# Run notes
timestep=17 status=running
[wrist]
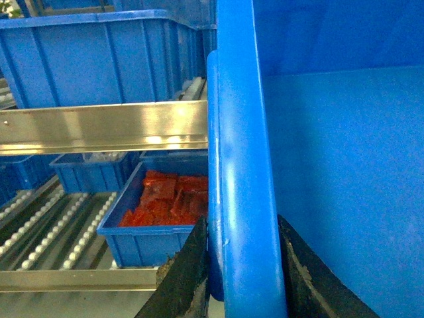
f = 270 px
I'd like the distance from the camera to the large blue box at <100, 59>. The distance from the camera to the large blue box at <100, 59> is 468 mm.
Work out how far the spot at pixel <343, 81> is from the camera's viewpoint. Looking through the camera, the spot at pixel <343, 81> is about 278 mm away.
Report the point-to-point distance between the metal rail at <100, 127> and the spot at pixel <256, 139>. The real-world distance between the metal rail at <100, 127> and the spot at pixel <256, 139> is approximately 507 mm.
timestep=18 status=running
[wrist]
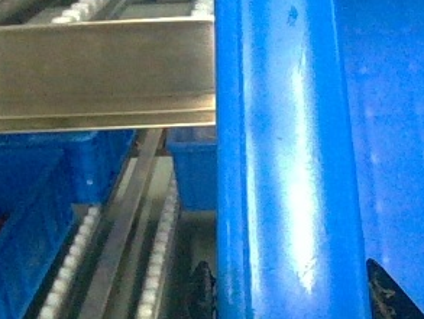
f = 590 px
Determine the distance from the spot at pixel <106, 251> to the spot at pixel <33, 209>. The spot at pixel <33, 209> lies at a distance from the spot at pixel <106, 251> of about 167 mm.
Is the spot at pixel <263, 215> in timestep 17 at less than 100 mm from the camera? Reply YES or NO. YES
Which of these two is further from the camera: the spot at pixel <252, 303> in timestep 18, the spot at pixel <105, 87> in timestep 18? Of the spot at pixel <252, 303> in timestep 18 and the spot at pixel <105, 87> in timestep 18, the camera is farther from the spot at pixel <105, 87> in timestep 18.
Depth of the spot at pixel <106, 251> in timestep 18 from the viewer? From the lens, the spot at pixel <106, 251> in timestep 18 is about 1119 mm away.
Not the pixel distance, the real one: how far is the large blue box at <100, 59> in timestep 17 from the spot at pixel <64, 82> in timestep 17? The Euclidean distance from the large blue box at <100, 59> in timestep 17 to the spot at pixel <64, 82> in timestep 17 measures 84 mm.
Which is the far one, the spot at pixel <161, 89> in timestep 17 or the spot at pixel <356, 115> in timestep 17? Given the spot at pixel <161, 89> in timestep 17 and the spot at pixel <356, 115> in timestep 17, the farther one from the lens is the spot at pixel <161, 89> in timestep 17.
